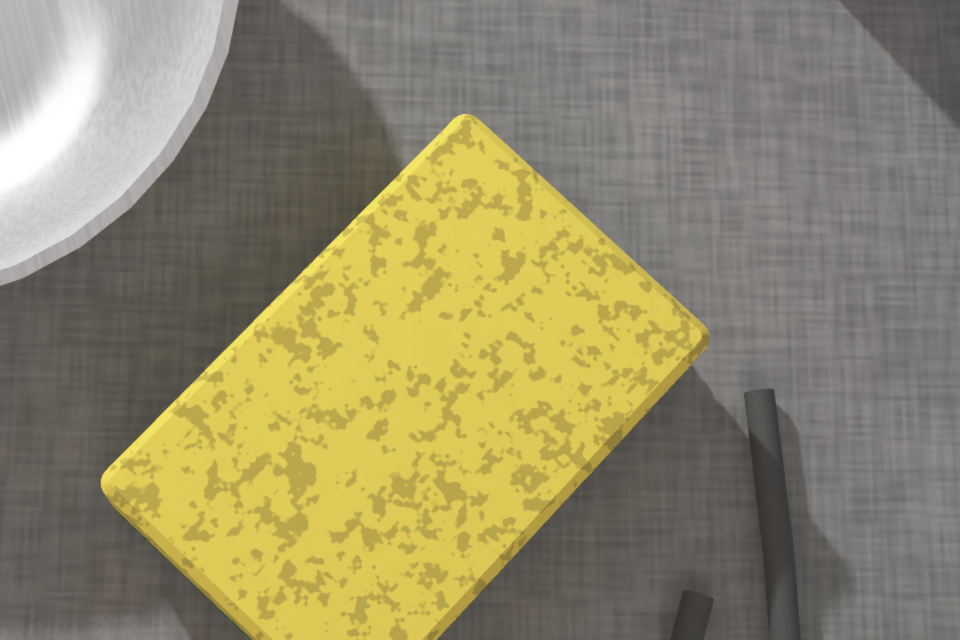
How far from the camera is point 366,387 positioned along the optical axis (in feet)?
1.436

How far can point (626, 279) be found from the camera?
446 millimetres

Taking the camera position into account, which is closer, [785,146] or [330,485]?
[330,485]

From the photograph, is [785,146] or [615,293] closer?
[615,293]

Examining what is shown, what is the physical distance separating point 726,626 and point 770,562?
1.7 cm

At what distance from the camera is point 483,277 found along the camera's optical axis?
1.457ft

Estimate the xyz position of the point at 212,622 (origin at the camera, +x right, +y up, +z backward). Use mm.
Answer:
(-55, -62, -455)

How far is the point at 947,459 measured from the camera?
0.475m

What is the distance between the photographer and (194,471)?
16.99 inches

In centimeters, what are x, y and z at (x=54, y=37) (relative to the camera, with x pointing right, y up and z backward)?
(-9.2, 6.1, -47.5)

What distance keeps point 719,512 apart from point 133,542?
4.86 inches

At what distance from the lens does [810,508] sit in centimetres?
47.0

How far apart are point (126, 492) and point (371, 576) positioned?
1.99 inches

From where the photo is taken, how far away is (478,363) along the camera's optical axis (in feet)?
1.445

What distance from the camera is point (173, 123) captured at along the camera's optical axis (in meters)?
0.443

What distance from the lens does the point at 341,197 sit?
47.6 cm

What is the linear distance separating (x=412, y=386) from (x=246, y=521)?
42 millimetres

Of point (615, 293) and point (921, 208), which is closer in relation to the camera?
point (615, 293)

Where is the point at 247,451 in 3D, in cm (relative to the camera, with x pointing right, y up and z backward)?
(-4.6, -2.6, -43.3)

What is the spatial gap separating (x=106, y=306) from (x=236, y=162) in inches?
1.65

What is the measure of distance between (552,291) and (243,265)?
7.1 centimetres
